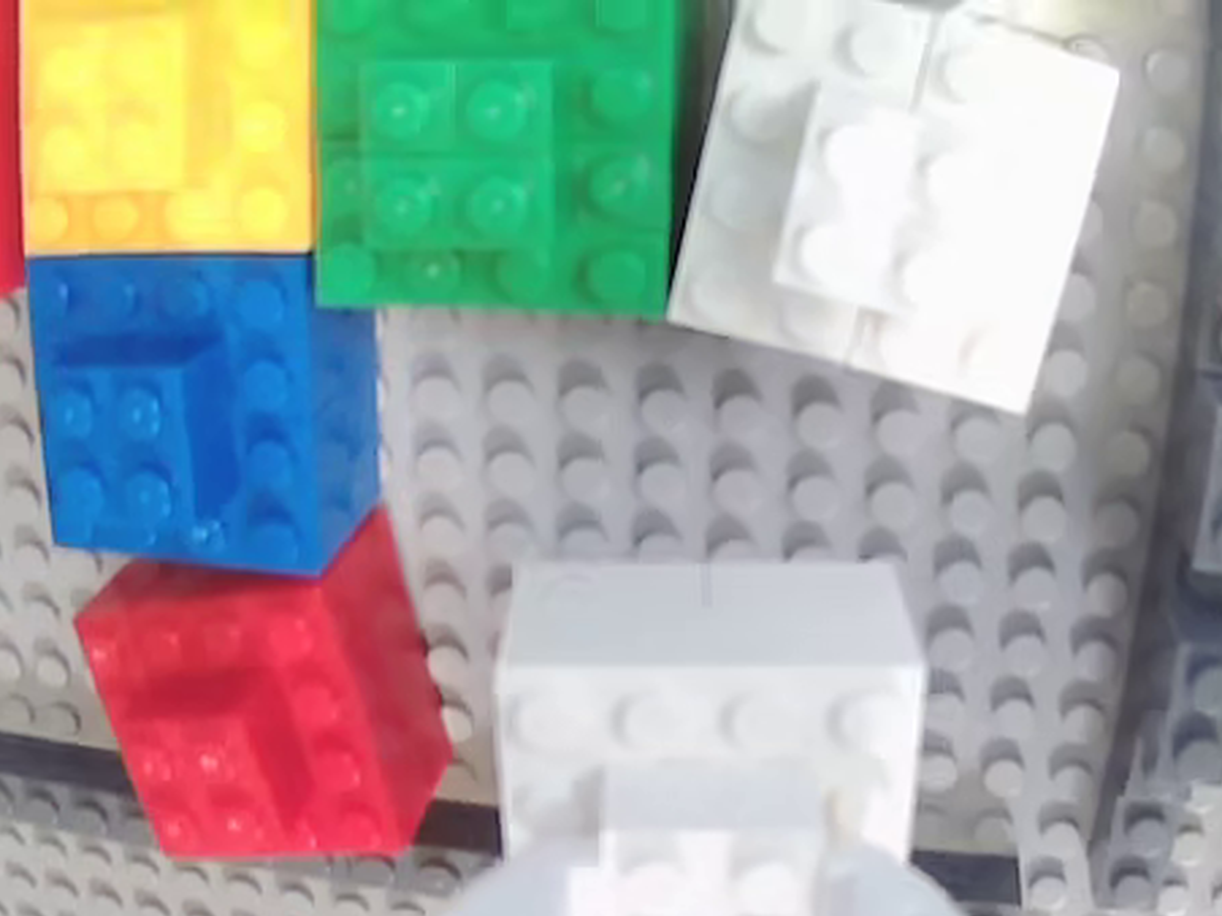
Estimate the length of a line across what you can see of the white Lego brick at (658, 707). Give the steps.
True span ≈ 3.3 cm
Opposite edges: (499, 707), (922, 707)
Span in pixels = 922 − 499 = 423 px
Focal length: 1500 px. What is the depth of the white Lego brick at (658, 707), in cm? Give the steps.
Depth = focal length × true span ÷ span in pixels = 1500 × 3.3 ÷ 423 = 11.7 cm
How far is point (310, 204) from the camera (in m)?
0.127
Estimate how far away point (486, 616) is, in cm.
16.9
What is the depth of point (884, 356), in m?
0.126
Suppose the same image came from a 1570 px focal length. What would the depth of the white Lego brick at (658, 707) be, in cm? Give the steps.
Depth = focal length × true span ÷ span in pixels = 1570 × 3.3 ÷ 423 = 12.2 cm
